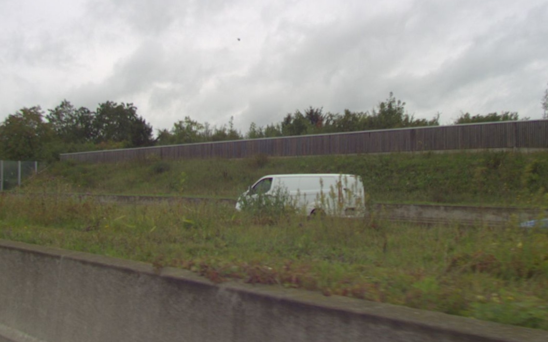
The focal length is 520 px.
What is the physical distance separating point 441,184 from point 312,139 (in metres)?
11.9

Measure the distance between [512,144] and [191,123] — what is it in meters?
31.7

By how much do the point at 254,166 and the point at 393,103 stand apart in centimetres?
1091

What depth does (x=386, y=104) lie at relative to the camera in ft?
121

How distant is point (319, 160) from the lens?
35.4 metres

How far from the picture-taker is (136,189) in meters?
42.8

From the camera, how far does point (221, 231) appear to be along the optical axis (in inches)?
265

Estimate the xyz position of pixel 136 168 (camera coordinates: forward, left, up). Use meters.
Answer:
(48.81, 13.17, 0.23)

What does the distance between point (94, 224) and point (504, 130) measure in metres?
27.4

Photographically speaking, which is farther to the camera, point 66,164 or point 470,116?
point 66,164

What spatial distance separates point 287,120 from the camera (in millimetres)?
45141

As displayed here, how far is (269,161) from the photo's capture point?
38.6 metres

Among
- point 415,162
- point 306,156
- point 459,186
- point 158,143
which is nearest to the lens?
point 459,186

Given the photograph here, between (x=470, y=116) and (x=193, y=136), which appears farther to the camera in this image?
(x=193, y=136)

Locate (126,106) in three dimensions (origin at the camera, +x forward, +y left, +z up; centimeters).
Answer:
(7768, 2251, 953)

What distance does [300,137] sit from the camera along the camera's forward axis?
38143 mm

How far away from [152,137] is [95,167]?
705cm

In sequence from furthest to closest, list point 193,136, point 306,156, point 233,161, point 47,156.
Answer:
point 47,156
point 193,136
point 233,161
point 306,156

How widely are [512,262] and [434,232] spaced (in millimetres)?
2770

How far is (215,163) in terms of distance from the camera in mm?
42016

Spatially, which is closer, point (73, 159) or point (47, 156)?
point (73, 159)

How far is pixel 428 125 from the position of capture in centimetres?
3401

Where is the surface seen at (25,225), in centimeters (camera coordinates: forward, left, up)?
(714, 351, -75)
